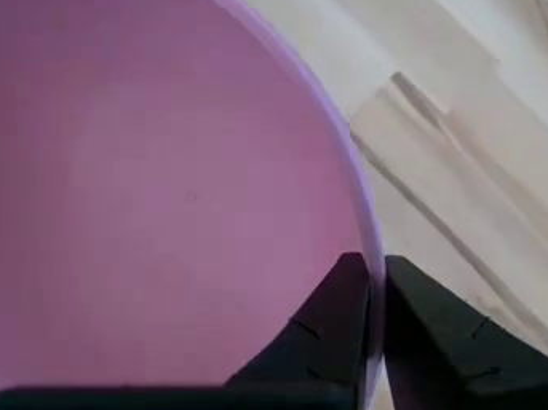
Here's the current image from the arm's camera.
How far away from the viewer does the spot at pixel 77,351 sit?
The spot at pixel 77,351 sits about 15.9 centimeters away.
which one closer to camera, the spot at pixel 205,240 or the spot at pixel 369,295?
It looks like the spot at pixel 369,295 is nearer.
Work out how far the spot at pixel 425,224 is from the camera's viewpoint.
I'd say 30.4 centimeters.
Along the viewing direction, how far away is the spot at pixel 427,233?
Roughly 30.4 centimeters from the viewpoint.
